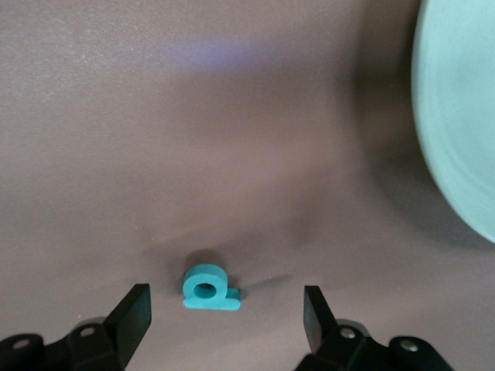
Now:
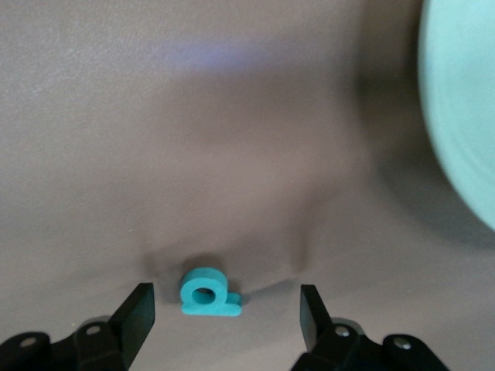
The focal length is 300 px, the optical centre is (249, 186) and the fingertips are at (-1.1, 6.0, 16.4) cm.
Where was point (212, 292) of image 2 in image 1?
[212, 287]
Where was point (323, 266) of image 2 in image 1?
[319, 262]
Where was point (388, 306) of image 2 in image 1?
[380, 302]
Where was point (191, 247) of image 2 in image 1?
[193, 244]
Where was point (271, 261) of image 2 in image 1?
[270, 258]
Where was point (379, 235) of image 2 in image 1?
[372, 234]
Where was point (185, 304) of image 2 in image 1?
[187, 299]
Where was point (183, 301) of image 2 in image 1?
[185, 295]
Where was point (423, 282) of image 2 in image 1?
[413, 280]
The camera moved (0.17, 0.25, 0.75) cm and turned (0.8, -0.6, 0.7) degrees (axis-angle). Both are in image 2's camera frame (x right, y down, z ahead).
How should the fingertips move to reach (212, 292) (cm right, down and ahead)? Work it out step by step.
Match in image 1: (212, 287)
Lens distortion: small
Without the rotation = (212, 287) rotated by (-0.8, 0.6, -0.7) degrees = (216, 292)
Disparity in x = 216 - 212 = 4 px, too small to triangulate
Depth ≈ 15.7 cm
Right of the camera = (x - centre x) * depth / focal length = (212 - 249) * 15.7 / 300 = -1.9 cm
Down from the camera = (y - centre y) * depth / focal length = (292 - 186) * 15.7 / 300 = 5.5 cm
From the fingertips = (right, down, depth) - fingertips = (-1.9, 5.5, 15.7) - (-1.1, 6.0, 16.4) = (-0.8, -0.5, -0.7) cm
Between the fingers? yes
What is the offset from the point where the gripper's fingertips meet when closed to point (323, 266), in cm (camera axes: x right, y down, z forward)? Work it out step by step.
Match in image 1: (319, 262)
Lens distortion: small
Without the rotation = (319, 262) rotated by (-0.8, 0.6, -0.7) degrees = (324, 266)
Disparity in x = 324 - 323 = 1 px, too small to triangulate
Depth ≈ 15.6 cm
Right of the camera = (x - centre x) * depth / focal length = (323 - 249) * 15.6 / 300 = 3.8 cm
Down from the camera = (y - centre y) * depth / focal length = (266 - 186) * 15.6 / 300 = 4.2 cm
From the fingertips = (right, down, depth) - fingertips = (3.8, 4.2, 15.6) - (-1.1, 6.0, 16.4) = (4.9, -1.8, -0.8) cm
Between the fingers? no
